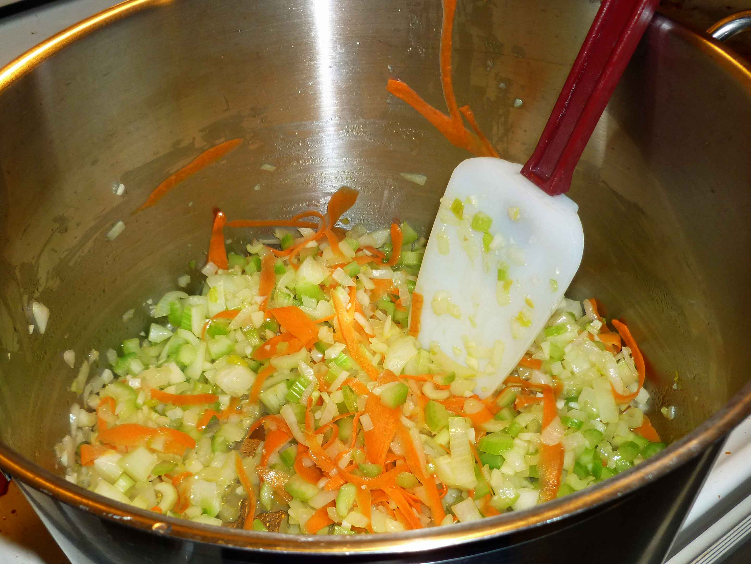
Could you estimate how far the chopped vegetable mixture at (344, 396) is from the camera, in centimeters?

Around 37.5 centimeters.

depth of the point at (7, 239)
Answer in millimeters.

Around 335 millimeters.

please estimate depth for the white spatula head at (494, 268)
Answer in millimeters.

Around 382 millimeters.

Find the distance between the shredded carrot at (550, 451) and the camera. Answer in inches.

Around 14.2 inches.

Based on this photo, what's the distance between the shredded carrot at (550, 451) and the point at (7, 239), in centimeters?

Around 22.5 centimeters.

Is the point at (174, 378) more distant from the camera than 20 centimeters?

Yep.

